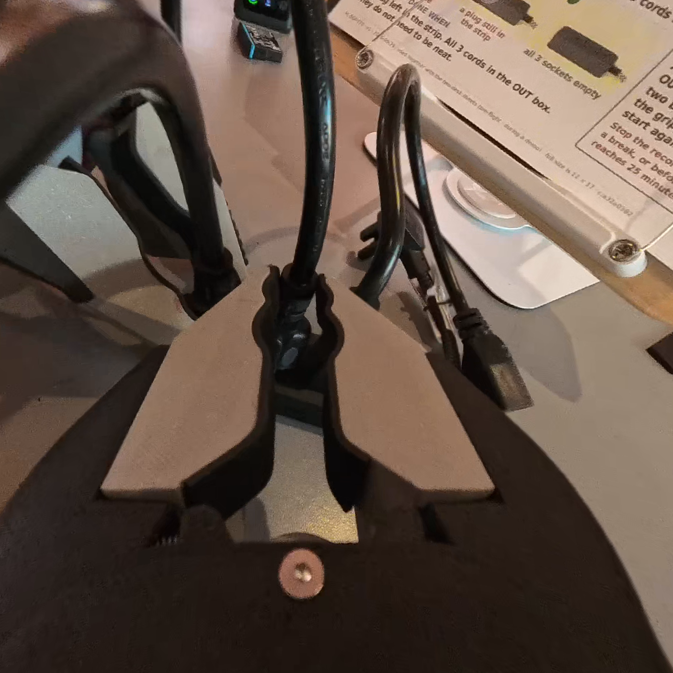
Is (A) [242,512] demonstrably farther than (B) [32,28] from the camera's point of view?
Yes

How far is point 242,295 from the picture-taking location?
113 mm

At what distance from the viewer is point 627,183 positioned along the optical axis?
8.53 inches

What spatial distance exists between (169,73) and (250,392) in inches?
2.47

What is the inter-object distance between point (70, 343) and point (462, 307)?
21.3 cm

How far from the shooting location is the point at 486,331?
0.757ft

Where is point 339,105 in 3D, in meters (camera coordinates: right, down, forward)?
(0.001, -0.249, 0.398)

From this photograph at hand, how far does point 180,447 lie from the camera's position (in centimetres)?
6.9

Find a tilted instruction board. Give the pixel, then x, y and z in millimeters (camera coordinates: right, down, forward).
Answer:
(586,48), at (136, -160, 216)

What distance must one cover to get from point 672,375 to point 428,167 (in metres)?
0.262

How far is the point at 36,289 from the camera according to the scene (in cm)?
18.3

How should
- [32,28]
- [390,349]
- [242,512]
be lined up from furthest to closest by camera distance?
[242,512]
[390,349]
[32,28]

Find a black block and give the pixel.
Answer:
(298,404)

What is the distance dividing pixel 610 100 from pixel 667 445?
21.8 centimetres

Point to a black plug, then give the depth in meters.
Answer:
(290, 342), 0.156 meters

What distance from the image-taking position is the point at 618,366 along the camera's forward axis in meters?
0.308

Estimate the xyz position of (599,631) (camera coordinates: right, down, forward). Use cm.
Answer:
(3.2, 3.6, 5.5)

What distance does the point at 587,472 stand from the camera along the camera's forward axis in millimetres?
245

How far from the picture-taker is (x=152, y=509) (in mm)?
60

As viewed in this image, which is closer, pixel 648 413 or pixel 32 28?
pixel 32 28
